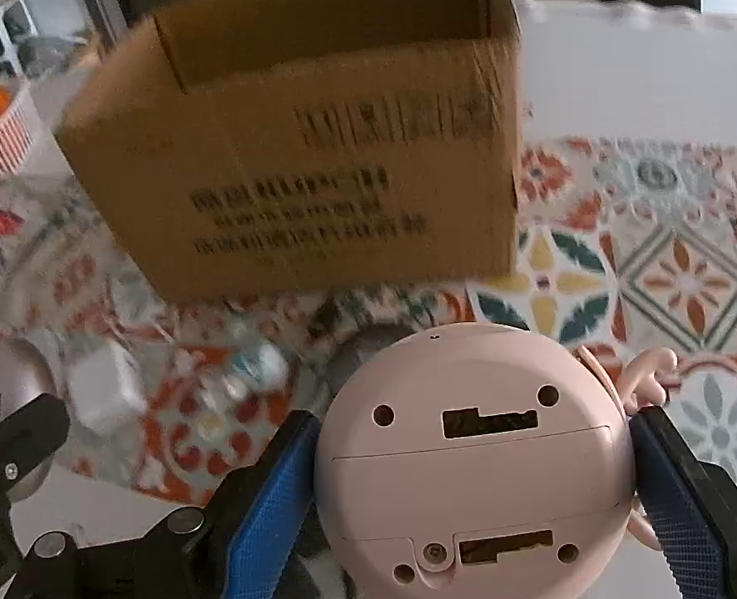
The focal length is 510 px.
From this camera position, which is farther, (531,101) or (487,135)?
(531,101)

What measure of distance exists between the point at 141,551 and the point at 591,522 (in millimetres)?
83

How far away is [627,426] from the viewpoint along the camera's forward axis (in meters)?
0.10

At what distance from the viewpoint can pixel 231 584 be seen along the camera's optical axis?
69 millimetres

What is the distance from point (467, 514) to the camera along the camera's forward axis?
0.09 m

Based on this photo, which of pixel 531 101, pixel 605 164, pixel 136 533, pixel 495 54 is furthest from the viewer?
pixel 531 101

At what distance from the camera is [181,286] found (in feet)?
1.03

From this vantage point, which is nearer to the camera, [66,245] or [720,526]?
[720,526]

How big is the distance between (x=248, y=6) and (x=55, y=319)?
27.9cm

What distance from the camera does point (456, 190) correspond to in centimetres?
24.2

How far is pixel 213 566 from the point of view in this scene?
0.237ft

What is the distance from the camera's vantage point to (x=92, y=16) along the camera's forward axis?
149.0cm

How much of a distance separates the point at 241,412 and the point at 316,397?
4.6 centimetres

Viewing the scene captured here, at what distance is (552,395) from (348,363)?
0.17m

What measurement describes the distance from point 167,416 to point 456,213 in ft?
0.68

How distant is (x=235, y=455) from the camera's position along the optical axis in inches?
10.57

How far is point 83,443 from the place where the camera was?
0.29 m

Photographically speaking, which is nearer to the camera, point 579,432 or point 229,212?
point 579,432

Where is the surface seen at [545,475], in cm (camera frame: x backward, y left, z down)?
(-9.2, -3.3, 3.5)

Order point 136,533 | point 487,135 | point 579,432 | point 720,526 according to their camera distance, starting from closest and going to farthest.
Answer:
point 720,526 → point 579,432 → point 487,135 → point 136,533

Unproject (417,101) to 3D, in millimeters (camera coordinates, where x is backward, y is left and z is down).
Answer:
(-202, -18, -82)

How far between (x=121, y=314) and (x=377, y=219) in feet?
0.70

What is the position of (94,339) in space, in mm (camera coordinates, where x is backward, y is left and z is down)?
(-343, 206, 30)
